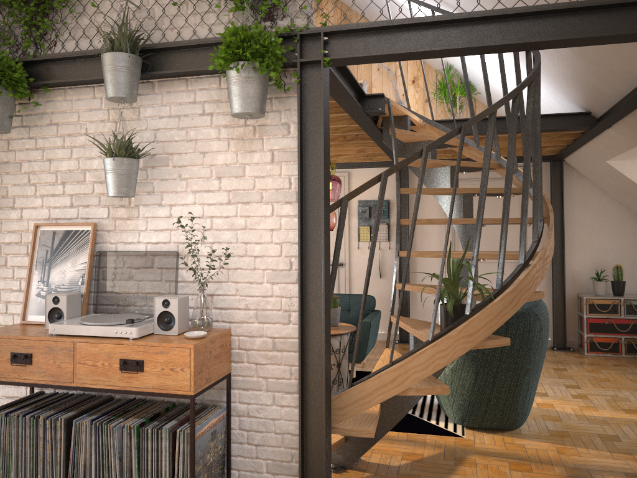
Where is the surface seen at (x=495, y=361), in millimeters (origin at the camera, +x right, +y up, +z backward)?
(1263, -1044, -3934)

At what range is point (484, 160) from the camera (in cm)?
310

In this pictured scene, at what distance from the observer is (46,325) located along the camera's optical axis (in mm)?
2951

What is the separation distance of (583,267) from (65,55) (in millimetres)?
6261

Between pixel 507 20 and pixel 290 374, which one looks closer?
pixel 507 20

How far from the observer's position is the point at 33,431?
276 cm

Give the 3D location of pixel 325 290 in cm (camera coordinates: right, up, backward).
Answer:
(4, -38, -278)

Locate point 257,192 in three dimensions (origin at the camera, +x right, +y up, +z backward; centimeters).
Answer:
(-33, 12, -296)

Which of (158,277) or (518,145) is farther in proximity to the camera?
(518,145)

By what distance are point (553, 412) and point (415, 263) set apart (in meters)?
3.14

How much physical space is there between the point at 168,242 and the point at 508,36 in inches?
81.2

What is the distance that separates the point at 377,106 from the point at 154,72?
174cm

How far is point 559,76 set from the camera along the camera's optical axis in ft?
14.8

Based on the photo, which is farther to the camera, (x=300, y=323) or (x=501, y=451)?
(x=501, y=451)

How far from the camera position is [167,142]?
311cm

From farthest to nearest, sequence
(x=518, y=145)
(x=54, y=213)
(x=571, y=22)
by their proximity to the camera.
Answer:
(x=518, y=145), (x=54, y=213), (x=571, y=22)

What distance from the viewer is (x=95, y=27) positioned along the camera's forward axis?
10.6 ft

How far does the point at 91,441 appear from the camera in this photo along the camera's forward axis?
2.67m

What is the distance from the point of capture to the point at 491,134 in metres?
3.11

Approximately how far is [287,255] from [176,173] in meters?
0.79

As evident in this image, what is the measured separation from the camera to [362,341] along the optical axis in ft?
18.1

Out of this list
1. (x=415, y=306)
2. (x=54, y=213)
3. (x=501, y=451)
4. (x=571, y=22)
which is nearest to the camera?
(x=571, y=22)

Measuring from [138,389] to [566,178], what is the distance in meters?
6.06
